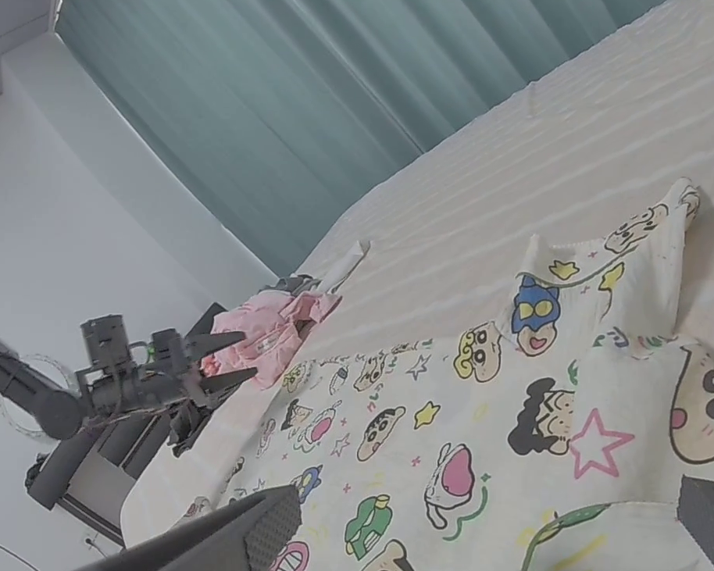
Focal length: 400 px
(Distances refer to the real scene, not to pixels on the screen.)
The vector from point (233, 457) to point (412, 176) has a length of 0.947 metres.
The camera sees point (412, 176) at a depth of 1.233 metres.
From where the picture was taken, point (169, 209) is about 2.739 metres away.
Of point (428, 423) and point (669, 39), the one nearer the lens is point (428, 423).
Point (233, 457) sits 0.575 metres from the camera.
The distance of point (669, 39) from point (498, 280) is about 0.549 metres.
Comparing point (498, 280) with point (205, 180), the object at greater depth is point (205, 180).
